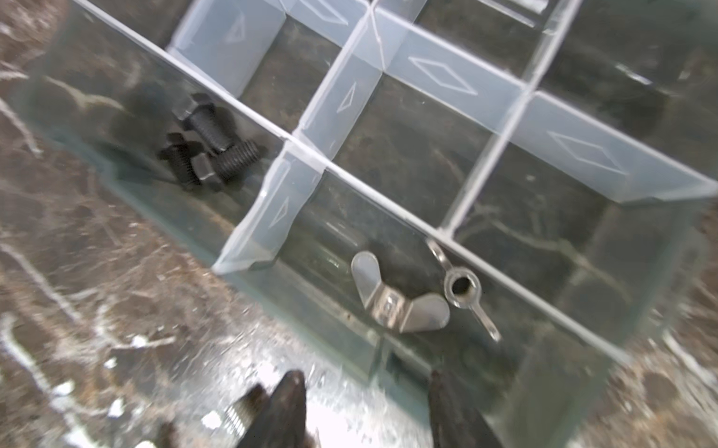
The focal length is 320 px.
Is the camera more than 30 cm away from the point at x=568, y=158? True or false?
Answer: false
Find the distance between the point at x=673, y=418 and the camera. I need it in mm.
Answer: 155 mm.
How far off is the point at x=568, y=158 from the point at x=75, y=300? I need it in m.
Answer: Estimated: 0.300 m.
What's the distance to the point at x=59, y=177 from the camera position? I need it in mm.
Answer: Looks like 221 mm.
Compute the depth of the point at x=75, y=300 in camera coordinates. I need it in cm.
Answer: The point at x=75, y=300 sits about 21.4 cm away.
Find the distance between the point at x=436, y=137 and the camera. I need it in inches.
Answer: I'd estimate 7.0 in.
